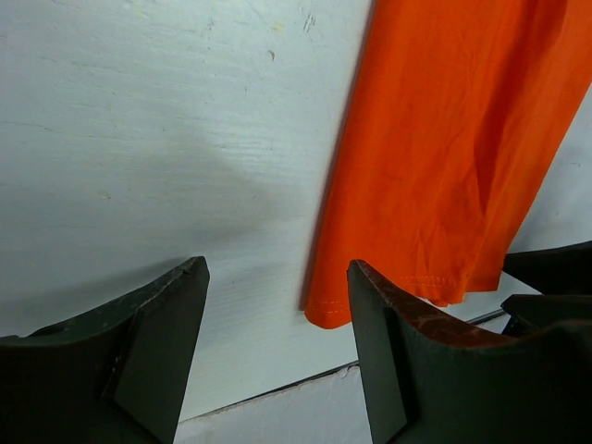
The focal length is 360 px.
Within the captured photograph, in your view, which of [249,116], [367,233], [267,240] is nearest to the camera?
[249,116]

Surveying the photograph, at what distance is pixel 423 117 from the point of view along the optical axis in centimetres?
18.8

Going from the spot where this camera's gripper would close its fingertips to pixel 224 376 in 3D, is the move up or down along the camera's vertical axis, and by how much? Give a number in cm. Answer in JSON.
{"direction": "down", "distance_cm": 6.7}

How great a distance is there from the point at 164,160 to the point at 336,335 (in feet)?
0.54

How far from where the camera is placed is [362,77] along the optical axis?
0.522ft

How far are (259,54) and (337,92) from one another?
0.04 meters

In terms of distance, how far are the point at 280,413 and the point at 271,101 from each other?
0.20m

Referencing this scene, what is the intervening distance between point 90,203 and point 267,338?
0.12 metres

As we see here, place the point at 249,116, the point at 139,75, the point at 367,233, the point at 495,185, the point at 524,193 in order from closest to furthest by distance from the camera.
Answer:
the point at 139,75
the point at 249,116
the point at 367,233
the point at 495,185
the point at 524,193

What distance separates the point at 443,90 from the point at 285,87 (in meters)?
0.09

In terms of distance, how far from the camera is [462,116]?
0.20 meters

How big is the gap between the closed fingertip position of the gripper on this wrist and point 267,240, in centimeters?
2.8

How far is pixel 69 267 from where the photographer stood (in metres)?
0.13

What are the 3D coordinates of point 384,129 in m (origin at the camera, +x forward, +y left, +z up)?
(0.176, -0.046, 0.047)

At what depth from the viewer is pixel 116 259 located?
0.458 ft

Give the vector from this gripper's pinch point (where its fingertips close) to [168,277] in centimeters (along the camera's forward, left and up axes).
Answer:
(-3.2, 3.3, 0.0)

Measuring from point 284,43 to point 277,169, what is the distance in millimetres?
51

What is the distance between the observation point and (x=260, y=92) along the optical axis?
0.462 ft

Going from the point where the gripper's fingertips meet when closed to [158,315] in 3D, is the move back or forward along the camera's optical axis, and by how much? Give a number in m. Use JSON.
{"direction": "back", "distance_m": 0.053}

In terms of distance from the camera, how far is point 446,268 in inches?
9.73

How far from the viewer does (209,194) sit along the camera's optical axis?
14.8 centimetres

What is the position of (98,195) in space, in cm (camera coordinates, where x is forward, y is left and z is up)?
(12.6, 6.7, 1.0)

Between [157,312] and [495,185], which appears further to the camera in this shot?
[495,185]

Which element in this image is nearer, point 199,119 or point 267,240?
point 199,119

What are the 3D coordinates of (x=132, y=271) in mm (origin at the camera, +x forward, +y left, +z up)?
(145, 63, -18)

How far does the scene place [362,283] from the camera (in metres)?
0.12

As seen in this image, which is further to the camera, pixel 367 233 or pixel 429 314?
pixel 367 233
